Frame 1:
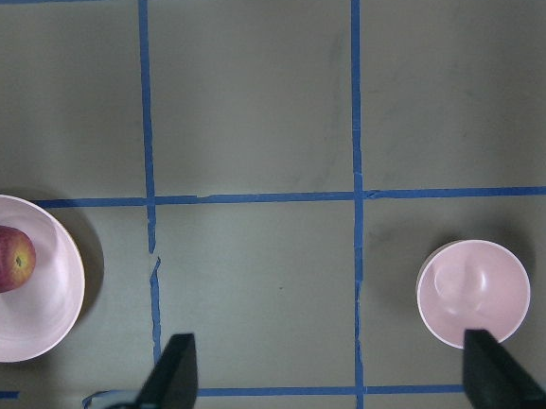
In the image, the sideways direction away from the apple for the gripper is right.
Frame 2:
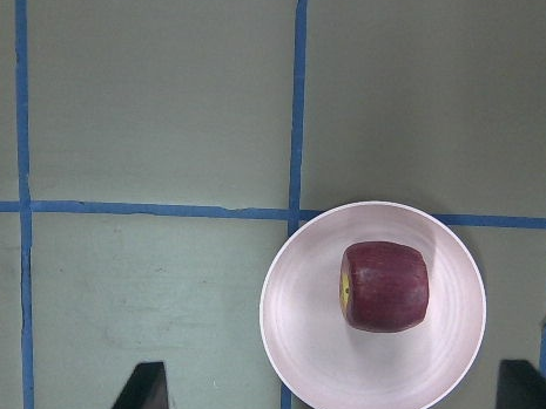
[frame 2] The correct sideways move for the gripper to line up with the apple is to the right.
